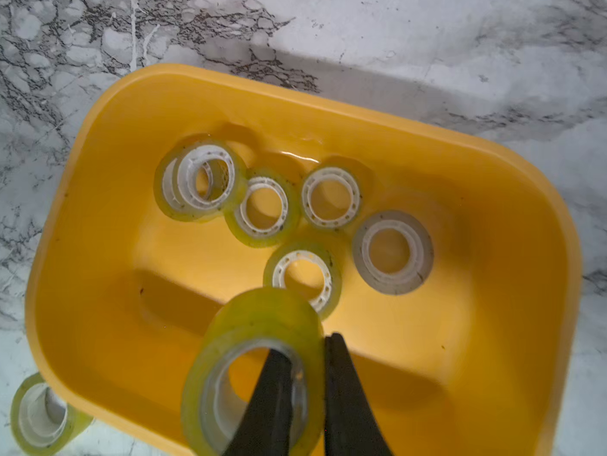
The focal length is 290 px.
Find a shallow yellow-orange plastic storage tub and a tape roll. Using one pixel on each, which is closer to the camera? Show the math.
Shallow yellow-orange plastic storage tub: pixel (459, 349), depth ~ 17.7 cm
Tape roll: pixel (270, 318), depth ~ 8.3 cm
Comparison: 8.3 < 17.7
Closer: tape roll
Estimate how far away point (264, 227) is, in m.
0.20
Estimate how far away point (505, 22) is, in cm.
20.4
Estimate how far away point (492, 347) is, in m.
0.15
